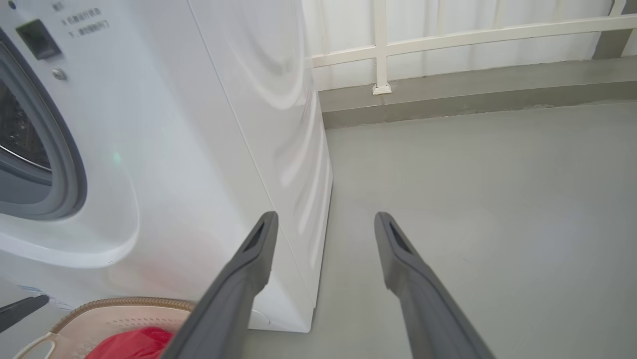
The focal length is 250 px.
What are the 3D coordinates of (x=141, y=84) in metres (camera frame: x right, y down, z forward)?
(-0.110, -0.057, 0.148)

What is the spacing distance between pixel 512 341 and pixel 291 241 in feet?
1.190

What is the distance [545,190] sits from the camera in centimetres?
53.7

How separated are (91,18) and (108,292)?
0.451m

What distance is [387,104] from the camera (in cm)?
87.7

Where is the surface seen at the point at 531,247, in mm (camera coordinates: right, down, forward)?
(403, 133, 448)

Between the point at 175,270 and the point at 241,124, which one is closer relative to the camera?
the point at 241,124

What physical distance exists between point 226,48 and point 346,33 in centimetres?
82.6

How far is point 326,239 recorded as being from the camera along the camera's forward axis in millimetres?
571

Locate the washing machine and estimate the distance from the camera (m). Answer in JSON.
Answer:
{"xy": [199, 149], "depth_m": 0.176}

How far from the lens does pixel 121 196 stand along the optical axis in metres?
0.245

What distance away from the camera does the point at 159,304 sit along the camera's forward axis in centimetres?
37.1

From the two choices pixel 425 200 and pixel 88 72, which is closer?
pixel 88 72

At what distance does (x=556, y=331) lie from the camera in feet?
1.118

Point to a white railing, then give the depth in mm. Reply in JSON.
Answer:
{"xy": [447, 39], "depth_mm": 832}

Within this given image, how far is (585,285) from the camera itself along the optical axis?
14.76 inches

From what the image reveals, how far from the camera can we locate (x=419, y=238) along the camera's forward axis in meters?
0.519

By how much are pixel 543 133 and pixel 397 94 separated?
1.513ft

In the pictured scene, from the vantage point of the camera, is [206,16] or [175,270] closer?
[206,16]
